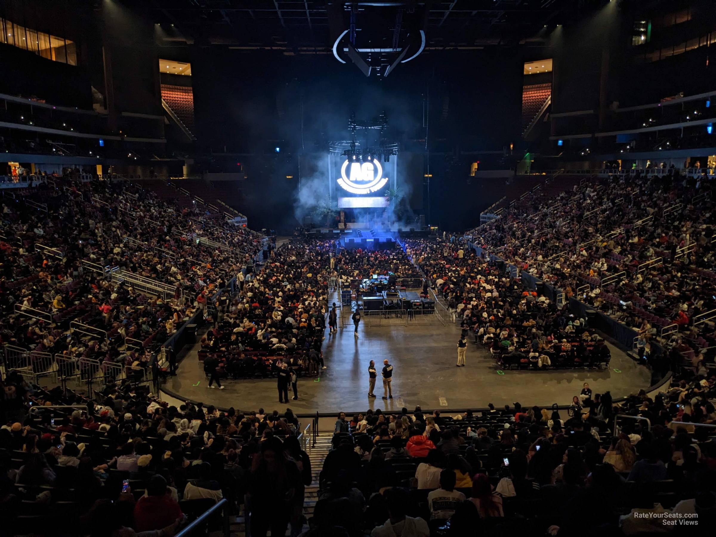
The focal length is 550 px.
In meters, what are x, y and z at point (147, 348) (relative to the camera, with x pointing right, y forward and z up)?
(-5.90, 15.38, -2.25)

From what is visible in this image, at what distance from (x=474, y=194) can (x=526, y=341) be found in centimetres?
3244

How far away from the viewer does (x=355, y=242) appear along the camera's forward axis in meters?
37.4

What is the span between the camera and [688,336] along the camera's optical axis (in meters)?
14.6

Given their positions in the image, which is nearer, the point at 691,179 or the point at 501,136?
the point at 691,179

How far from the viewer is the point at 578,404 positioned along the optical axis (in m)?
11.0

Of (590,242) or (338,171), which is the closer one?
(590,242)

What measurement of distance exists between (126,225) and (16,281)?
10455 mm

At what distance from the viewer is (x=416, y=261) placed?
3134cm

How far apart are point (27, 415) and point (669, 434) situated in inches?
364

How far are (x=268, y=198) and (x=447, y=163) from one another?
15.4 m

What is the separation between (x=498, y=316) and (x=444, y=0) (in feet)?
76.4

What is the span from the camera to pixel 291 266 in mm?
26547

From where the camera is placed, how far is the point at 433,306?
22.1m

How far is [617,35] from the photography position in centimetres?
3900

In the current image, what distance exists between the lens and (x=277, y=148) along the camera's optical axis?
45.9 m

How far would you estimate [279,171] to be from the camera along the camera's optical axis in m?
46.3

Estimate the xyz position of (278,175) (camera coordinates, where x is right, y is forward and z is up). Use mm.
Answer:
(-6721, 46438, 7885)

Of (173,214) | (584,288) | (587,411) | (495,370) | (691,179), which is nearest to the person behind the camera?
(587,411)

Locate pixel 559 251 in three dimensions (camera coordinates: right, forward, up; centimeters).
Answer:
(962, 2608, 80)

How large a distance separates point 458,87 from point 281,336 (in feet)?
116

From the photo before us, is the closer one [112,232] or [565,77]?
[112,232]

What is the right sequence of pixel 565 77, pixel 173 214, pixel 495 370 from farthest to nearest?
1. pixel 565 77
2. pixel 173 214
3. pixel 495 370
